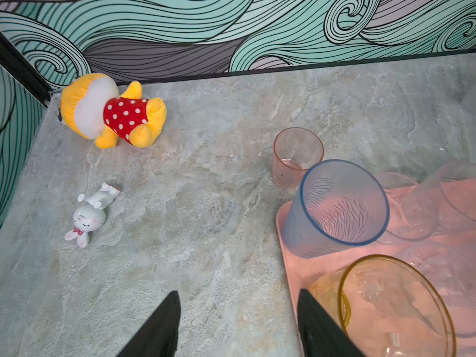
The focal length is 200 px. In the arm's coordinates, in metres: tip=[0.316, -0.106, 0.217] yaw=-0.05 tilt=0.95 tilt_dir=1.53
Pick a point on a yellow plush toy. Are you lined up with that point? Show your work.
Yellow plush toy: at (105, 115)
Where the gripper would land if lowered straight down: (239, 298)
Gap right in the image ≈ -0.235 m
Gap up in the image ≈ 0.271 m
Image right, in the arm's axes = (cos(yaw), sin(yaw)) = (cos(-0.05), sin(-0.05)) = (0.999, -0.050)
Image up, in the arm's axes = (-sin(yaw), cos(yaw)) = (0.050, 0.999)
Move = gap right × image right + gap up × image up = -0.235 × (0.999, -0.050) + 0.271 × (0.050, 0.999) = (-0.221, 0.282) m
Target = tip + move = (0.316, -0.106) + (-0.221, 0.282) = (0.095, 0.176) m
Length of the move = √((-0.221)² + 0.282²) = 0.358 m
Lined up (within 0.02 m)? 0.358 ≥ 0.02, so no
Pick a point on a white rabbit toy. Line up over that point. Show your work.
White rabbit toy: at (89, 217)
Where the gripper would land if lowered straight down: (239, 298)
Gap right in the image ≈ -0.224 m
Gap up in the image ≈ 0.103 m
Image right, in the arm's axes = (cos(yaw), sin(yaw)) = (cos(-0.05), sin(-0.05)) = (0.999, -0.050)
Image up, in the arm's axes = (-sin(yaw), cos(yaw)) = (0.050, 0.999)
Move = gap right × image right + gap up × image up = -0.224 × (0.999, -0.050) + 0.103 × (0.050, 0.999) = (-0.219, 0.114) m
Target = tip + move = (0.316, -0.106) + (-0.219, 0.114) = (0.097, 0.008) m
Length of the move = √((-0.219)² + 0.114²) = 0.247 m
Lined up already (within 0.02 m)? 0.247 ≥ 0.02, so no
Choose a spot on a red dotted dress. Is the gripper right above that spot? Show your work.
Red dotted dress: at (125, 112)
Where the gripper would land if lowered straight down: (239, 298)
Gap right in the image ≈ -0.197 m
Gap up in the image ≈ 0.271 m
Image right, in the arm's axes = (cos(yaw), sin(yaw)) = (cos(-0.05), sin(-0.05)) = (0.999, -0.050)
Image up, in the arm's axes = (-sin(yaw), cos(yaw)) = (0.050, 0.999)
Move = gap right × image right + gap up × image up = -0.197 × (0.999, -0.050) + 0.271 × (0.050, 0.999) = (-0.183, 0.281) m
Target = tip + move = (0.316, -0.106) + (-0.183, 0.281) = (0.133, 0.175) m
Length of the move = √((-0.183)² + 0.281²) = 0.335 m
Lined up (within 0.02 m)? 0.335 ≥ 0.02, so no
